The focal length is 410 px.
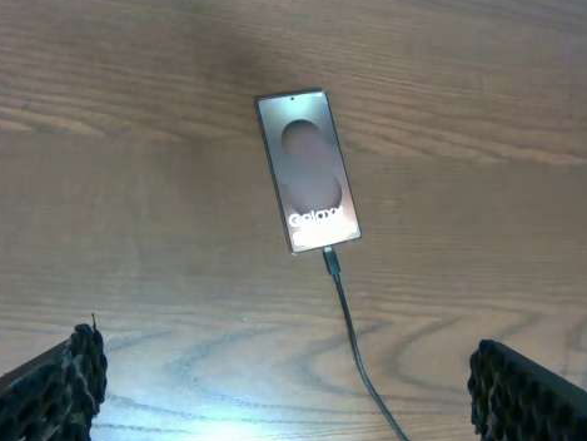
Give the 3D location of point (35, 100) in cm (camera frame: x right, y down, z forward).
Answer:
(-23.9, -11.1, 37.4)

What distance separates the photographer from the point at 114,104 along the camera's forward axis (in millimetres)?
390

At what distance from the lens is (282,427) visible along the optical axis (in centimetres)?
38.3

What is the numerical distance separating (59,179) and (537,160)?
1.747 feet

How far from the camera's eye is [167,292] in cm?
37.7

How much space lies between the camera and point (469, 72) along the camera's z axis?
494 mm

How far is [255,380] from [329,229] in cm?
16.1

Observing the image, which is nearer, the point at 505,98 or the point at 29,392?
the point at 29,392

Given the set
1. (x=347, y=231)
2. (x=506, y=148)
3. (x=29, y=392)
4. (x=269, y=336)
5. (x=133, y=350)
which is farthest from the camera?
(x=506, y=148)

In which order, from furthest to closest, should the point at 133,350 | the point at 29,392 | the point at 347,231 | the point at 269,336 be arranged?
the point at 347,231, the point at 269,336, the point at 133,350, the point at 29,392

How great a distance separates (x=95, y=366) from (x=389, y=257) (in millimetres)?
366

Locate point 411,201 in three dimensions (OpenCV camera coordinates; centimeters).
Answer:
(13.0, -2.1, 44.9)

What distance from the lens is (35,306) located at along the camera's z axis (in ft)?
1.150

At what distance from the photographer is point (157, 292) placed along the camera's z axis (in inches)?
14.75

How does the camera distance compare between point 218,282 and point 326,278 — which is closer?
point 218,282

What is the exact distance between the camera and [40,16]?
0.387 m

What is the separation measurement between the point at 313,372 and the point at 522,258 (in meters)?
0.279

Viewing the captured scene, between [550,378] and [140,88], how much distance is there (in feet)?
1.350

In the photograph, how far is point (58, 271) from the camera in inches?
14.12

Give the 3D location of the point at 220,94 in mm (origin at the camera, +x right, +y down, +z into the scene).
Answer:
(-74, -129, 417)

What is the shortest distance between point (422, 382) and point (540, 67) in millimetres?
425

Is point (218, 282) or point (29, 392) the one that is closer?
point (29, 392)

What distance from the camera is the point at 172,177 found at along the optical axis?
1.290ft
